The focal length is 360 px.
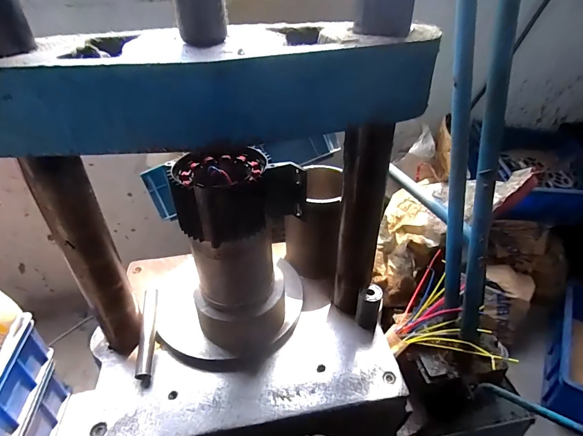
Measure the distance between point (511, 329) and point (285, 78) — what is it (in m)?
1.063

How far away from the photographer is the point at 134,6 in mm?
814

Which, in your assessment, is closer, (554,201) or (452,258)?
(452,258)

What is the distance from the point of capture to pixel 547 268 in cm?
120.7

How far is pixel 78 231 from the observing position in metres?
0.477

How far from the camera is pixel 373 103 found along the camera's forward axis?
42.6 centimetres

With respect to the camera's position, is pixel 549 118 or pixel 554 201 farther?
pixel 549 118

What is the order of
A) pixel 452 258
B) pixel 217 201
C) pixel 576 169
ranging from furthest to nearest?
1. pixel 576 169
2. pixel 452 258
3. pixel 217 201

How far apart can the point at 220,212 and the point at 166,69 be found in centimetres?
18.3

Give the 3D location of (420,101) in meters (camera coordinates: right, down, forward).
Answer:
(0.157, -0.142, 0.443)

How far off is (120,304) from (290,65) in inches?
17.47

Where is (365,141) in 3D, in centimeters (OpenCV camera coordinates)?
(9.5, -9.9, 46.9)

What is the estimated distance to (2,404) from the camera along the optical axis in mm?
758

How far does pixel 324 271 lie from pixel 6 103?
0.524m

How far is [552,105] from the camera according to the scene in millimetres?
1250

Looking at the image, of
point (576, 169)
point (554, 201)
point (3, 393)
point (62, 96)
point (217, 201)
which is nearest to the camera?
point (62, 96)

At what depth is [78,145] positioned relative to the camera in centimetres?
35.8

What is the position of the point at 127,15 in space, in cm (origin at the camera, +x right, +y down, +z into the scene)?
(-37.2, -46.1, 82.8)

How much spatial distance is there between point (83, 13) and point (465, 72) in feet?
2.734

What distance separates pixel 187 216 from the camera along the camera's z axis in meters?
0.467

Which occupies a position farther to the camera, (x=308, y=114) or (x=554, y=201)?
(x=554, y=201)

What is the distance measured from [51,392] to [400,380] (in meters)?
0.908

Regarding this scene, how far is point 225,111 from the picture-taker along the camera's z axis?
35.2 centimetres
